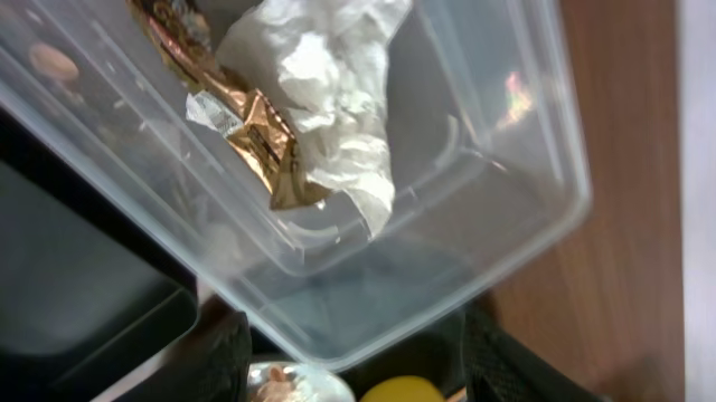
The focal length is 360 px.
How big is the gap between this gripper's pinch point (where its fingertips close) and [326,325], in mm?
142

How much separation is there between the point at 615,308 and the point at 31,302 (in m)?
0.589

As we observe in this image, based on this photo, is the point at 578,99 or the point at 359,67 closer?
the point at 359,67

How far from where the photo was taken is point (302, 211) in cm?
26.9

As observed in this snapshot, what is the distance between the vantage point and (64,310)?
26.4 centimetres

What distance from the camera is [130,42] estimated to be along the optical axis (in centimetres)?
20.0

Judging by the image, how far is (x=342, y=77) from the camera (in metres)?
0.212

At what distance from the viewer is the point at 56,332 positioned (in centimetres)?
27.0

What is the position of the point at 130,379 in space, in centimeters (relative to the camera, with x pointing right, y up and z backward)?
(-19.5, -15.1, -30.6)

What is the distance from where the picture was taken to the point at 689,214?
0.387 metres

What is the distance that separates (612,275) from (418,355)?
0.244 metres

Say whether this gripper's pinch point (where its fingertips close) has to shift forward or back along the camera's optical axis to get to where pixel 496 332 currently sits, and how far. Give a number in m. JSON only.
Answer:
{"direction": "back", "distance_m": 0.018}

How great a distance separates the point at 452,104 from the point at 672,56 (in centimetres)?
20.4

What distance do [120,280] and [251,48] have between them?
0.195 m

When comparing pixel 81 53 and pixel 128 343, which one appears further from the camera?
pixel 128 343

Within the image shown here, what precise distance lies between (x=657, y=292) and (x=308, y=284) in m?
0.451

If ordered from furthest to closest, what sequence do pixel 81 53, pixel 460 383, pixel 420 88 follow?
pixel 460 383 > pixel 420 88 > pixel 81 53

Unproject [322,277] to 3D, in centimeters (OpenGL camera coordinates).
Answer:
(-2.9, -6.1, -29.3)

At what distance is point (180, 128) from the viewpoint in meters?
0.228

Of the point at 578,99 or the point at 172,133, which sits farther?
the point at 578,99

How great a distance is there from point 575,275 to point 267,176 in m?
0.360

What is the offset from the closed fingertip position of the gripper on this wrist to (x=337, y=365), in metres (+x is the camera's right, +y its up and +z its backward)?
(-0.012, -0.061, -0.113)

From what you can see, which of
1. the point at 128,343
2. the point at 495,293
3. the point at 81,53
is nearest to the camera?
the point at 81,53

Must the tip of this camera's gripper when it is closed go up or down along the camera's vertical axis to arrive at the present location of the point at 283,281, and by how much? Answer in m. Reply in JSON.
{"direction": "down", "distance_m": 0.031}

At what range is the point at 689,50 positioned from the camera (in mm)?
290

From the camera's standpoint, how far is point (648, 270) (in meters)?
0.429

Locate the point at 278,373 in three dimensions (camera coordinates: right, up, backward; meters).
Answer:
(-0.075, -0.158, -0.332)
